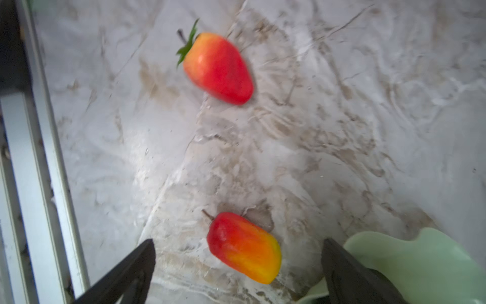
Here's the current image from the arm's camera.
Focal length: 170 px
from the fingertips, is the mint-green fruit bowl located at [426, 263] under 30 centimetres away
Yes.
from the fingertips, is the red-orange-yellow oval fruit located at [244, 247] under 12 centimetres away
Yes.
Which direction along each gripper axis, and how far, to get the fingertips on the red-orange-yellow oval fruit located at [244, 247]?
Right 0.6 centimetres, down 5.2 centimetres and forward 3.7 centimetres.
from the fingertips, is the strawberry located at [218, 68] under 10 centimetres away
No.
